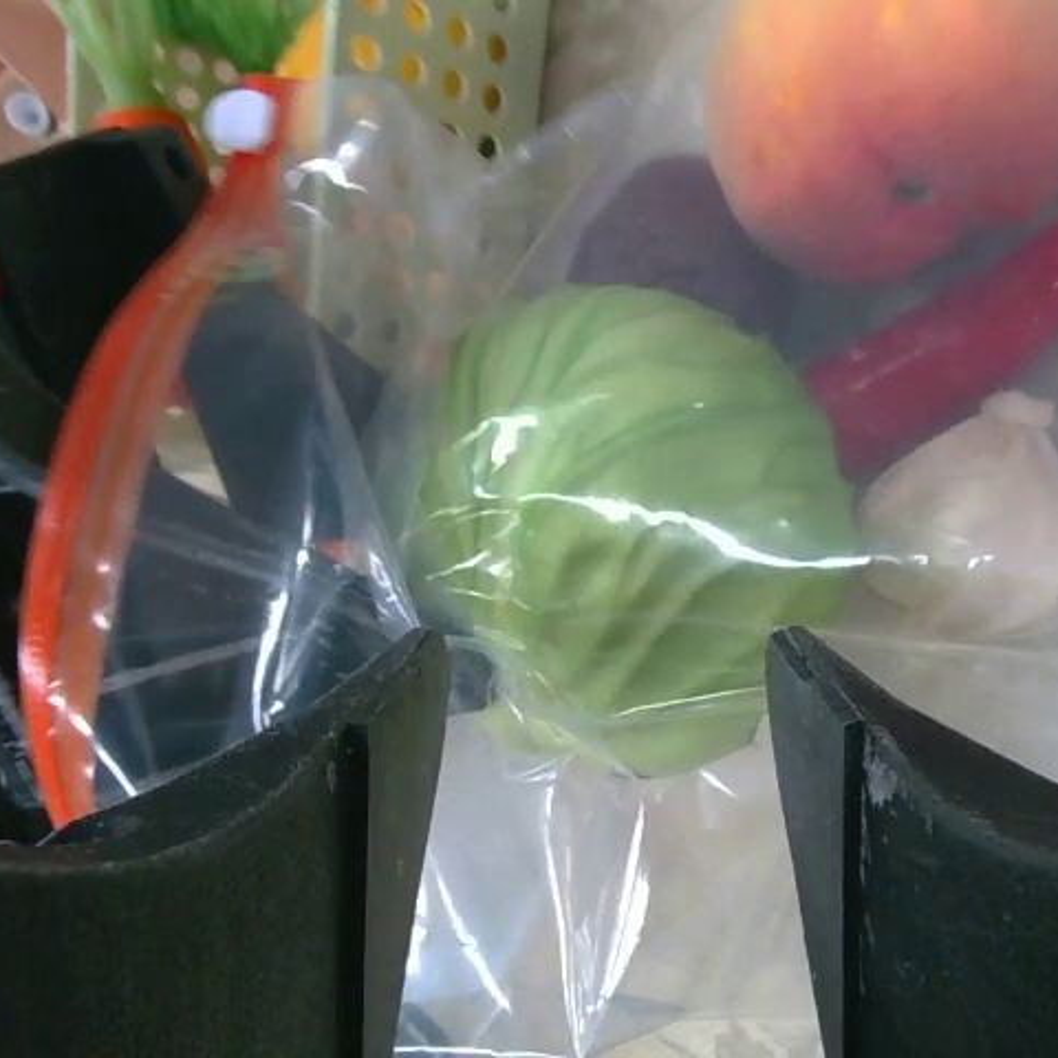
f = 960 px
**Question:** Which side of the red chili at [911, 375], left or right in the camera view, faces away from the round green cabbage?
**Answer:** right

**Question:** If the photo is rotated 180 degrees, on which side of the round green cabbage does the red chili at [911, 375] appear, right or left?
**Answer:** left

